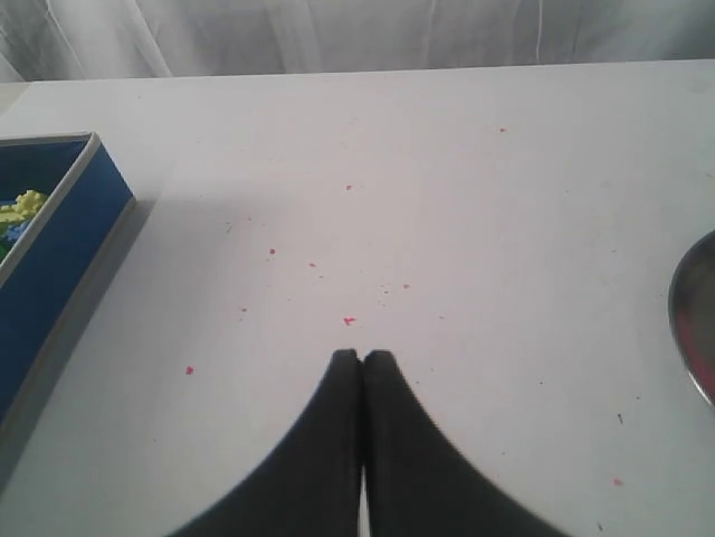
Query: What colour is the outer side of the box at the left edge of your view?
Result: The outer side of the box is blue.
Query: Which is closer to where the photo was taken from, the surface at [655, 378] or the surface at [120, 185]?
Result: The surface at [655, 378], I think.
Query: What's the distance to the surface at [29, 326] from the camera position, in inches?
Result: Around 18.1 inches.
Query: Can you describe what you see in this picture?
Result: I see a pale tabletop dotted with small marks, with part of a blue box holding yellow, green and blue items on the left, the edge of a round metallic object on the right, my dark gripper at the bottom and pale fabric behind the table.
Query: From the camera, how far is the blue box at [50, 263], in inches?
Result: About 19.0 inches from the camera.
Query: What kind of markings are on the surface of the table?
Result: Scattered small red and dark specks
